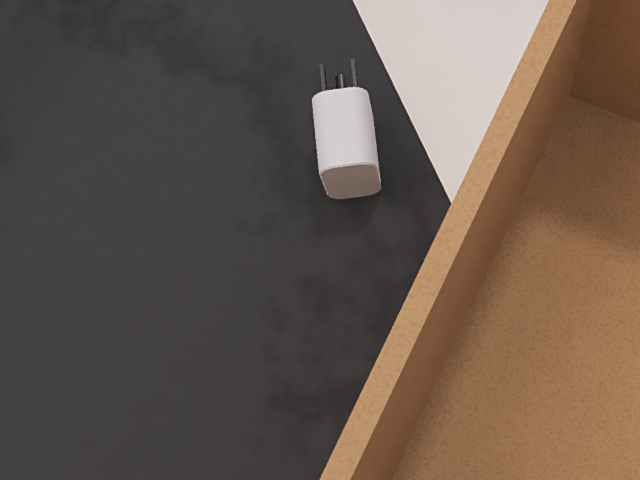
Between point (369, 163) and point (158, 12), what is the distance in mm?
137

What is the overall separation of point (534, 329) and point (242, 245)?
123 mm

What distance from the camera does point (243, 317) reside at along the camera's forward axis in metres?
0.426

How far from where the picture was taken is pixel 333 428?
40.9 centimetres

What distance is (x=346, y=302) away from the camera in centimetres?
42.2

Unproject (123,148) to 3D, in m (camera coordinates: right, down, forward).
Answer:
(-0.085, -0.040, 0.455)

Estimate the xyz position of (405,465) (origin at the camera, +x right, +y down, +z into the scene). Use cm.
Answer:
(3.2, 8.6, 39.9)

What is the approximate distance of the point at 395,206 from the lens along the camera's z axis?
431 mm

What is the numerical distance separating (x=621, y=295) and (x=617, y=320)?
1.0 cm

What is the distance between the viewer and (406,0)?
45.8 cm

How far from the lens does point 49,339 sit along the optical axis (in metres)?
0.435

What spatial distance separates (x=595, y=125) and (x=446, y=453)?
0.145 meters

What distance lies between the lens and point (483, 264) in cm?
38.7

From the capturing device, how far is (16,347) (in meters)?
0.435

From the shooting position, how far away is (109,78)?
46.5 cm

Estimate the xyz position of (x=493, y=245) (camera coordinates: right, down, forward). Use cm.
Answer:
(6.5, 0.2, 39.2)

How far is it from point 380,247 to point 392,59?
84mm

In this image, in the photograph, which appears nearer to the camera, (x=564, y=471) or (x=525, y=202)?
(x=564, y=471)

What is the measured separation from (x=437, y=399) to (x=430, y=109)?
0.402 ft
